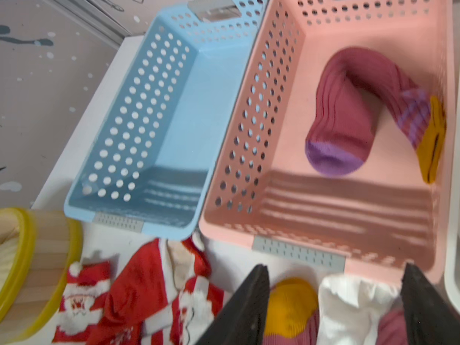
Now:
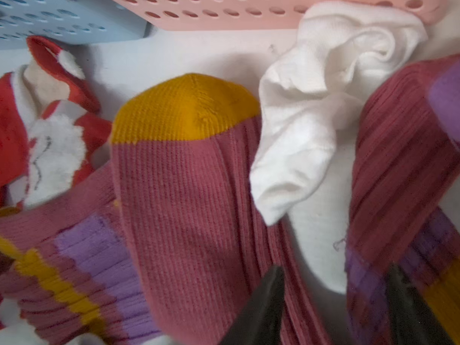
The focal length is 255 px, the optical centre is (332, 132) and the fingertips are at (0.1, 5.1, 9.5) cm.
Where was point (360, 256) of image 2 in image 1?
out of view
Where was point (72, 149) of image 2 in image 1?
[207, 319]
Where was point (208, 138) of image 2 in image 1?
[292, 337]
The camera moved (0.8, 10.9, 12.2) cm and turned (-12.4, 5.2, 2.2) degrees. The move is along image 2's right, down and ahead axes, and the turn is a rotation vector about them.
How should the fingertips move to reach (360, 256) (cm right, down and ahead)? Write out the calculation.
Same point in image 1: out of view, so can't triangulate
Estimated depth ~ 10.2 cm
Right of the camera ~ 1.1 cm
Down from the camera ~ 4.7 cm
From the fingertips = (right, down, depth) - fingertips = (1.1, 4.7, 10.2) - (0.1, 5.1, 9.5) = (1.0, -0.4, 0.7) cm
Is that point where the fingertips would close? maybe
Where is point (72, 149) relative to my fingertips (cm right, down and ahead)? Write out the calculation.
Same point in image 1: (207, 319)
Lens distortion: small
With the camera's turn undone = (207, 319) rotated by (12.4, -5.2, -2.2) degrees = (201, 255)
Disparity in x = 201 - 72 = 129 px
Pixels from centre = 201 - 332 = -131 px
Depth = (focal length * move right - pixels from centre * move ahead) / disparity = (255 * 0.8 - (-131) * 12.2) / 129 = (204 - (-1598.2)) / 129 = 1802.2 / 129 = 14.0 cm
Right of the camera = (x - centre x) * depth / focal length = (72 - 332) * 14.0 / 255 = -14.3 cm
Down from the camera = (y - centre y) * depth / focal length = (149 - 132) * 14.0 / 255 = 0.9 cm
From the fingertips = (right, down, depth) - fingertips = (-14.3, 0.9, 14.0) - (0.1, 5.1, 9.5) = (-14.4, -4.2, 4.5) cm
Is that point where the fingertips would close? no
